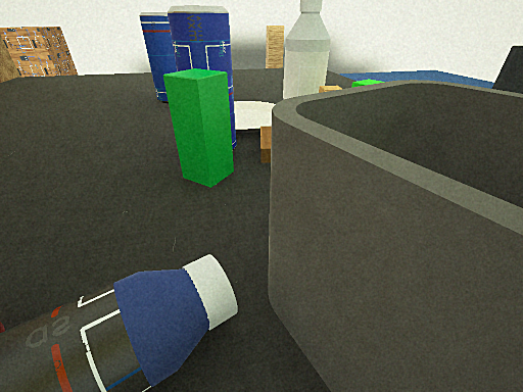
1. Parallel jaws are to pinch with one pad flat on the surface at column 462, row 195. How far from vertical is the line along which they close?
0°
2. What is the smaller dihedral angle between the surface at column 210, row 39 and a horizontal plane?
90°
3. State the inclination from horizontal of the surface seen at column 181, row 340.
73°
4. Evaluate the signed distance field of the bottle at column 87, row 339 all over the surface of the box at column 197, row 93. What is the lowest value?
106 millimeters
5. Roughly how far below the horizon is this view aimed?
34°
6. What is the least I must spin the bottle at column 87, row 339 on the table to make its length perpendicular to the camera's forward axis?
35°
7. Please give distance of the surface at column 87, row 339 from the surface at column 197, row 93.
158 millimeters
